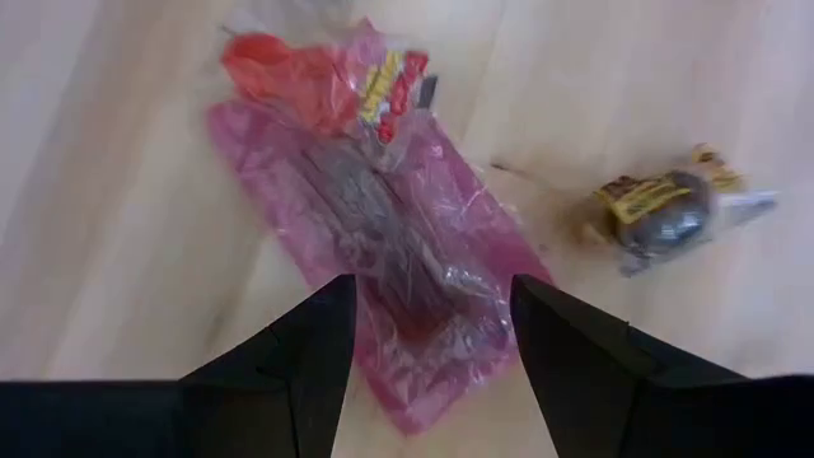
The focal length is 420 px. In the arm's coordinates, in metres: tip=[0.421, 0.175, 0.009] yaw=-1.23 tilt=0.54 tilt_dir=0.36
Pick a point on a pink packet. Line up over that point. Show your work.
Pink packet: at (383, 242)
Spot straight below the gripper: (441, 299)
Offset right in the image: about -0.017 m
Offset up in the image: about 0.017 m
Image right, in the arm's axes = (cos(yaw), sin(yaw)) = (cos(-1.23), sin(-1.23)) = (0.334, -0.942)
Image up, in the arm's axes = (-sin(yaw), cos(yaw)) = (0.942, 0.334)
Move = offset right * image right + offset up * image up = -0.017 * (0.334, -0.942) + 0.017 * (0.942, 0.334) = (0.010, 0.022) m
Goal = tip + move = (0.421, 0.175) + (0.010, 0.022) = (0.431, 0.197) m
Distance to move = sqrt(0.010^2 + 0.022^2) = 0.024 m
Already lined up (within 0.02 m)? 0.024 >= 0.02, so no
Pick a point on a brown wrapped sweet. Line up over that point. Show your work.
Brown wrapped sweet: at (668, 210)
Spot straight below the gripper: (441, 299)
Offset right in the image: about 0.059 m
Offset up in the image: about 0.024 m
Image right, in the arm's axes = (cos(yaw), sin(yaw)) = (cos(-1.23), sin(-1.23)) = (0.334, -0.942)
Image up, in the arm's axes = (-sin(yaw), cos(yaw)) = (0.942, 0.334)
Move = offset right * image right + offset up * image up = 0.059 * (0.334, -0.942) + 0.024 * (0.942, 0.334) = (0.042, -0.048) m
Goal = tip + move = (0.421, 0.175) + (0.042, -0.048) = (0.463, 0.127) m
Distance to move = sqrt(0.042^2 + (-0.048)^2) = 0.064 m
Already lined up (within 0.02 m)? 0.064 >= 0.02, so no
